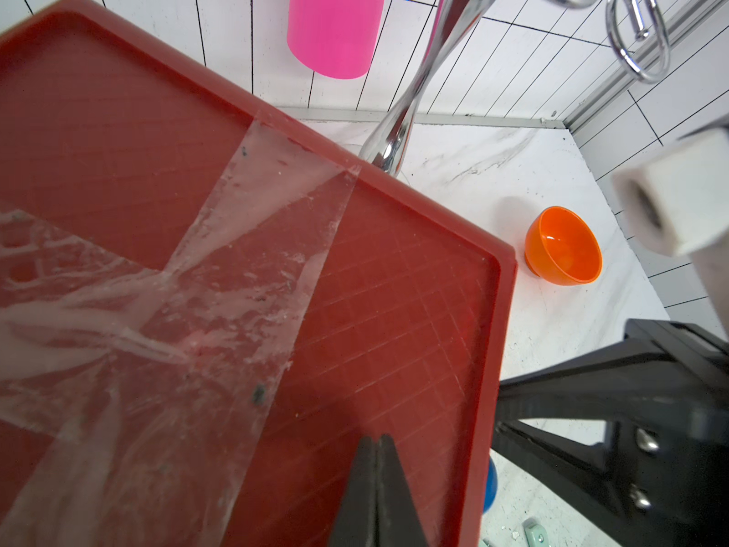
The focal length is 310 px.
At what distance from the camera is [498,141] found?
21.86 inches

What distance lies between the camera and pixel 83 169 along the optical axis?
0.321ft

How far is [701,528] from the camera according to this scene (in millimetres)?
102

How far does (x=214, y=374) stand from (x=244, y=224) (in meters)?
0.05

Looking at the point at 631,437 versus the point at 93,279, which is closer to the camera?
the point at 93,279

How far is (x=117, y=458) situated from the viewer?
7.3 cm

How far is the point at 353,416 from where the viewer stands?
3.71 inches

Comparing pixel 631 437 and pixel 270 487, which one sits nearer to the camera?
pixel 270 487

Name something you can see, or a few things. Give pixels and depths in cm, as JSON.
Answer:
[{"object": "orange bowl", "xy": [562, 245], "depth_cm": 48.4}]

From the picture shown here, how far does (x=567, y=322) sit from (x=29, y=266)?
0.55 meters

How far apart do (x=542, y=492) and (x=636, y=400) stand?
33.2 cm

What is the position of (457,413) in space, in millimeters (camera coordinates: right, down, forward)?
(32, 45, 106)

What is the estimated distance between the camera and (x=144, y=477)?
0.239ft

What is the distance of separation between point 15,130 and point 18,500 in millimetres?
103

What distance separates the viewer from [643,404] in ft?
0.35

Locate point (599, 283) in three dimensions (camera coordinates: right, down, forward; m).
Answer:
(0.392, 0.016, 0.519)

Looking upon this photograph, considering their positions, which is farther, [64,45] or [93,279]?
[64,45]

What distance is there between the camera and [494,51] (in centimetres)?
48.1
